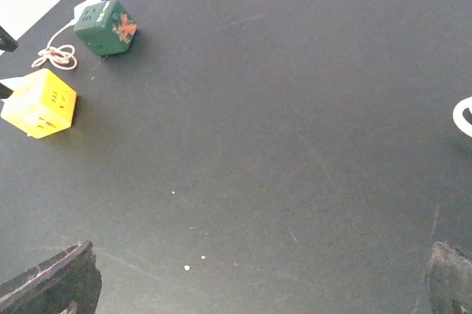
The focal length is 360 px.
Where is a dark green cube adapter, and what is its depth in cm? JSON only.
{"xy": [105, 29], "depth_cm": 47.8}
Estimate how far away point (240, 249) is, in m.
0.308
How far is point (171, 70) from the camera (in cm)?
46.2
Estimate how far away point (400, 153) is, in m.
0.301
